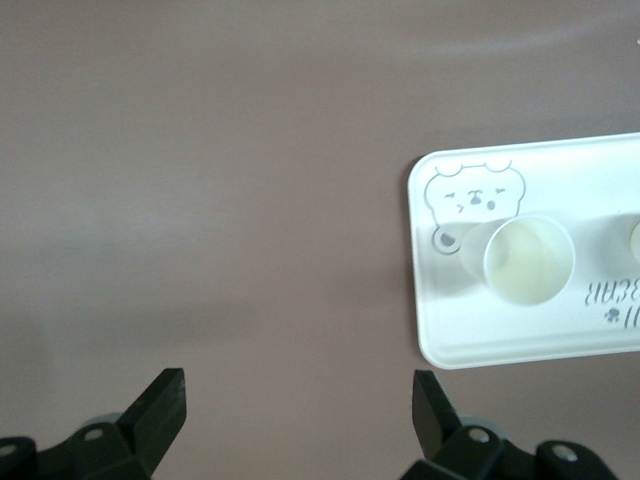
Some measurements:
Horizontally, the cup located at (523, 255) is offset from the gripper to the right.
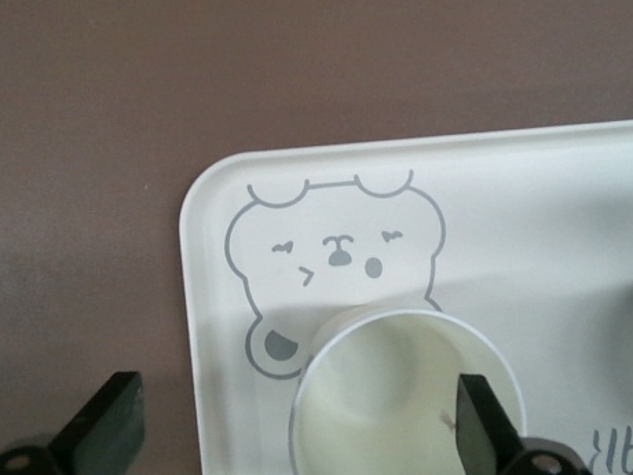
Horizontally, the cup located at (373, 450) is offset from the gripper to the right.
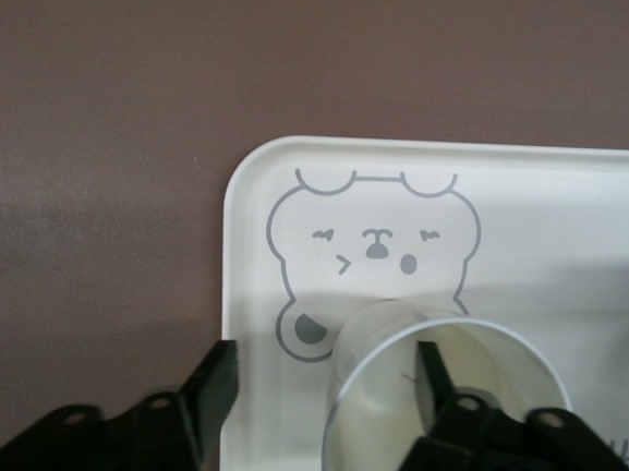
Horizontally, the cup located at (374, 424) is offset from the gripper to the right.
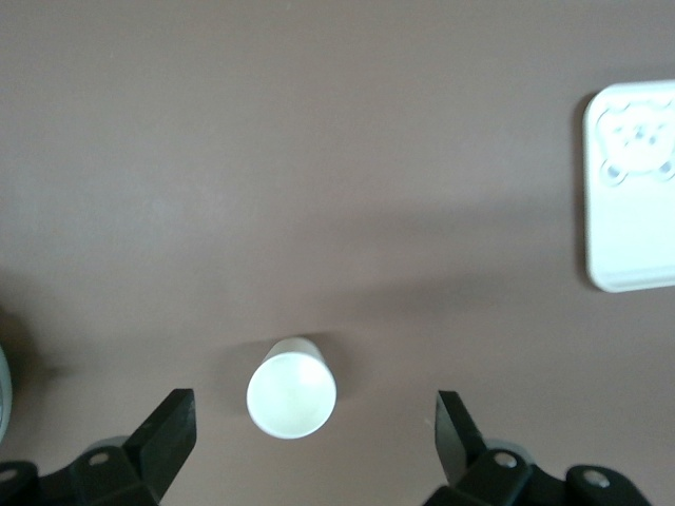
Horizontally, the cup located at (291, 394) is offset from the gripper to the left.
